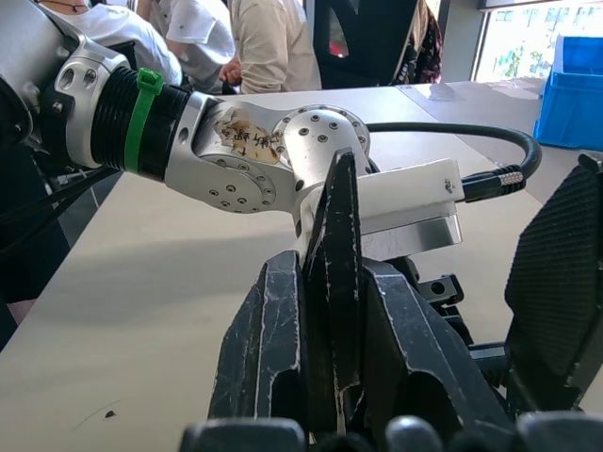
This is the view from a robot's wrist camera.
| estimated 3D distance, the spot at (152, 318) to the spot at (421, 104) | 531 mm. |
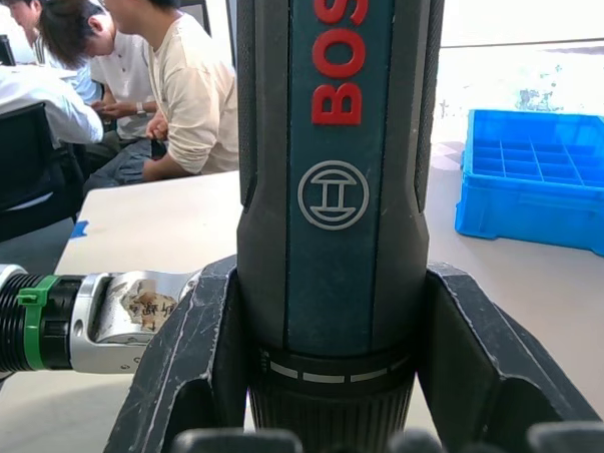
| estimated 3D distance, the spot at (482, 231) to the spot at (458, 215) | 32 mm. |
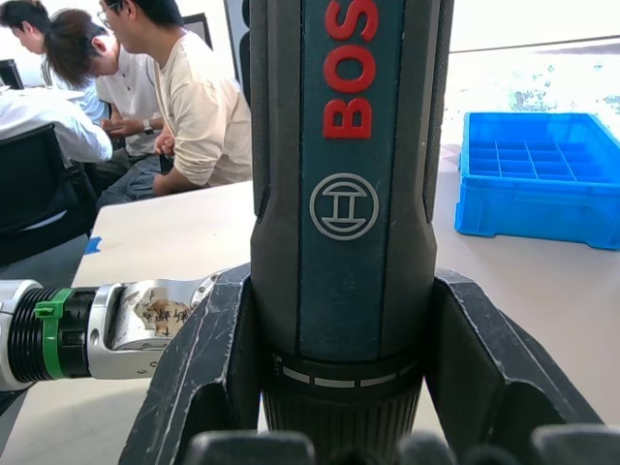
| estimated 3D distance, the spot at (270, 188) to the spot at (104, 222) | 592 mm. |
